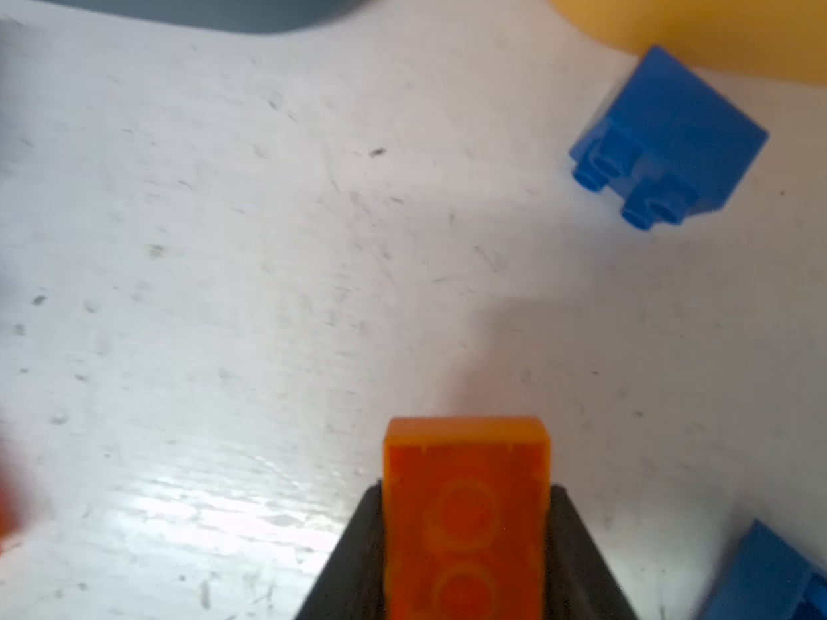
**Question:** left or right: which way does the orange lego at pixel (x=465, y=540) go to reach the loose blue lego at pixel (x=668, y=138)?
(A) right
(B) left
**Answer:** A

**Question:** Based on the image, is the loose blue lego at pixel (x=668, y=138) less than 5 centimetres across?
(A) Yes
(B) No
**Answer:** A

**Question:** is the orange lego at pixel (x=465, y=540) down or up from the loose blue lego at pixel (x=668, y=138) in the frame
(A) up
(B) down
**Answer:** B

